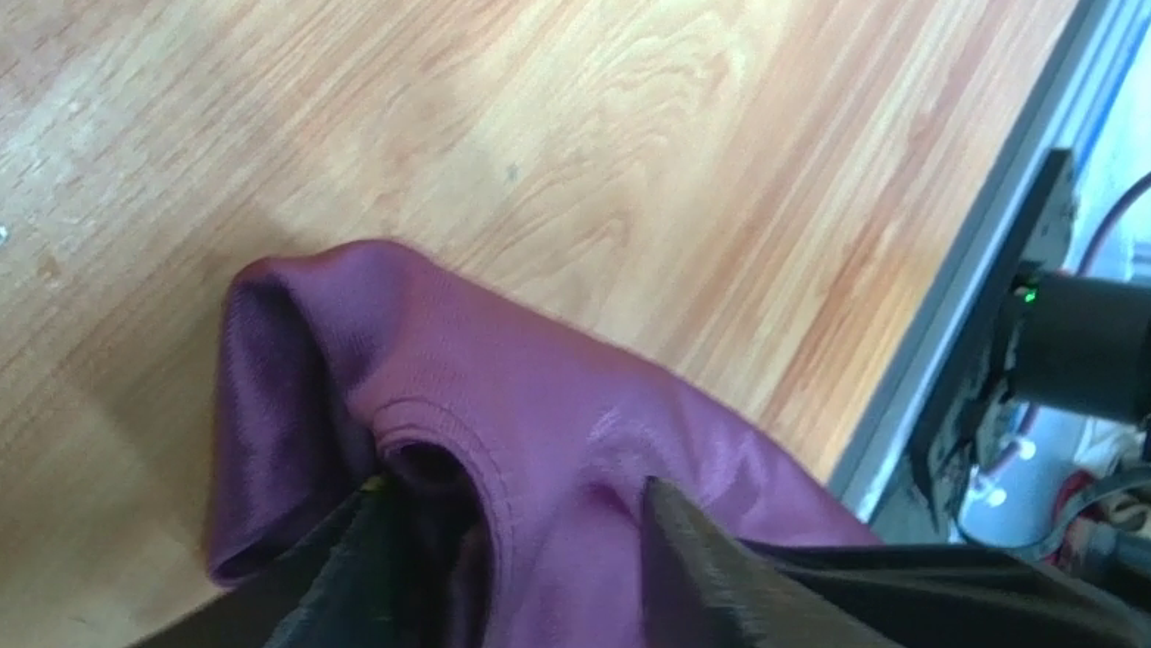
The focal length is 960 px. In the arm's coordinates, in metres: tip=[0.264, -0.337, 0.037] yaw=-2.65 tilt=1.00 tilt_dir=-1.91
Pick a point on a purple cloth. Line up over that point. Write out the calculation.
Purple cloth: pixel (393, 373)
Spot straight below the gripper: (523, 501)
Gap right in the picture: about -0.017 m
Gap up in the picture: about 0.023 m
Picture right, in the arm's axes = (cos(yaw), sin(yaw)) = (cos(-2.65), sin(-2.65)) = (-0.882, -0.472)
Picture up, in the arm's axes = (-sin(yaw), cos(yaw)) = (0.472, -0.882)
Move = gap right * picture right + gap up * picture up = -0.017 * (-0.882, -0.472) + 0.023 * (0.472, -0.882) = (0.026, -0.012) m
Goal = tip + move = (0.264, -0.337) + (0.026, -0.012) = (0.290, -0.349) m
Length of the move = sqrt(0.026^2 + (-0.012)^2) = 0.029 m
Lined up before the move (within 0.02 m)? 0.029 >= 0.02, so no
